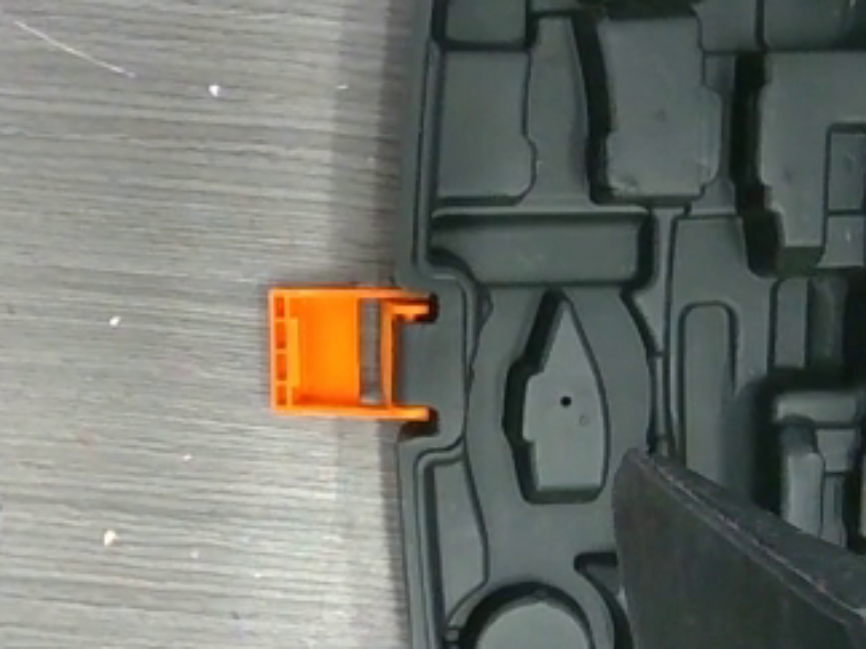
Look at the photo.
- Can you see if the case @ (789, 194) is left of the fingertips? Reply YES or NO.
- NO
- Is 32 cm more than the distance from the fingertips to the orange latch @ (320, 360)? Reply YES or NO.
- YES
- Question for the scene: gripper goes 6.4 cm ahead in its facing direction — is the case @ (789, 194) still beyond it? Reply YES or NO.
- YES
